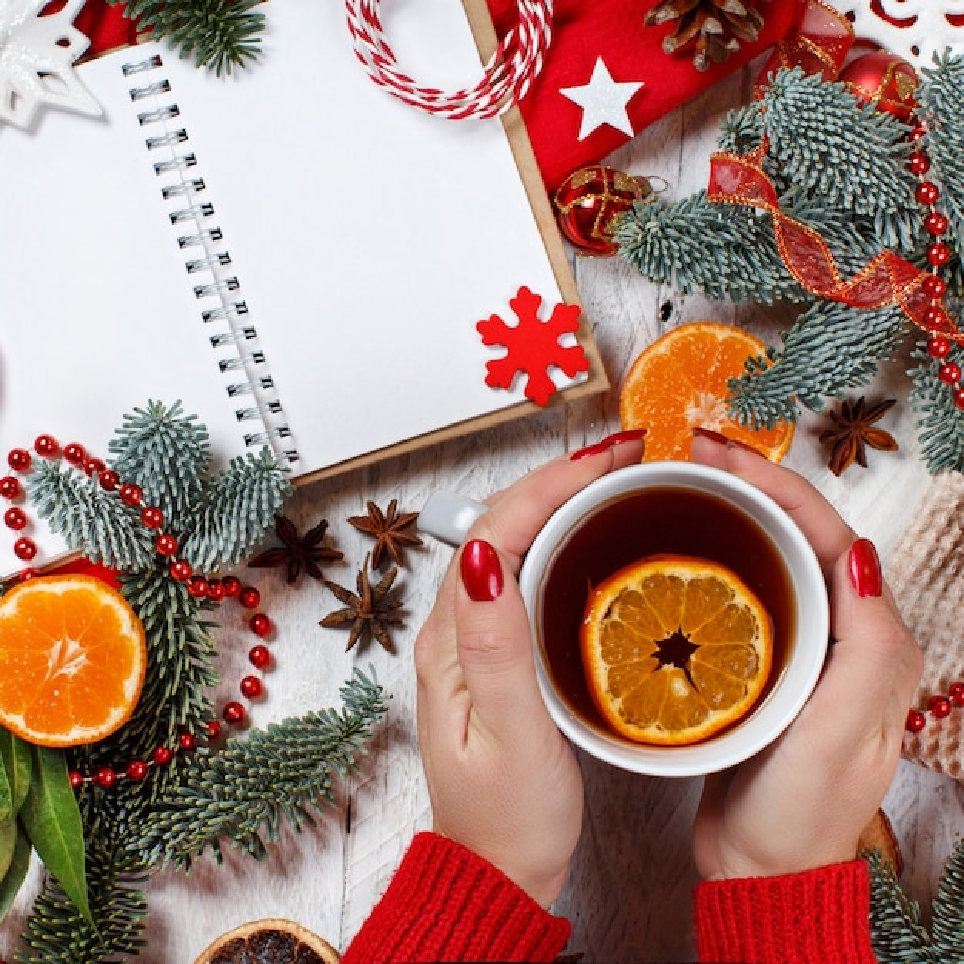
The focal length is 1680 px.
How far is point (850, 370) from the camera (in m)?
0.57
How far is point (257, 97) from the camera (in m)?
0.58
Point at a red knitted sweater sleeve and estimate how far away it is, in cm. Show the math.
Position in the image: (455, 913)
Opposite edges: (374, 909), (567, 921)
Apparent size = √((567 - 374)² + (921 - 909)²) = 193 px
True size ≈ 5.7 cm
Distance from the camera = focal length · true size / apparent size = 1680 · 5.7 / 193 = 49.6 cm
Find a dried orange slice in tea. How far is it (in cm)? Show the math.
Position in the image: (675, 649)
Opposite edges: (587, 681), (769, 616)
Apparent size = √((769 - 587)² + (681 - 616)²) = 193 px
True size ≈ 5.8 cm
Distance from the camera = focal length · true size / apparent size = 1680 · 5.8 / 193 = 50.5 cm
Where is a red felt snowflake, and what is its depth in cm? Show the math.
Position in the image: (533, 347)
Opposite edges: (525, 396), (541, 297)
Apparent size = √((541 - 525)² + (396 - 297)²) = 100 px
True size ≈ 3.5 cm
Distance from the camera = focal length · true size / apparent size = 1680 · 3.5 / 100 = 58.8 cm
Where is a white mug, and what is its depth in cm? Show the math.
Position in the image: (662, 530)
Opposite edges: (428, 499), (823, 659)
Apparent size = √((823 - 428)² + (659 - 499)²) = 426 px
True size ≈ 12.6 cm
Distance from the camera = focal length · true size / apparent size = 1680 · 12.6 / 426 = 49.7 cm
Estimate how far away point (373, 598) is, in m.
0.60
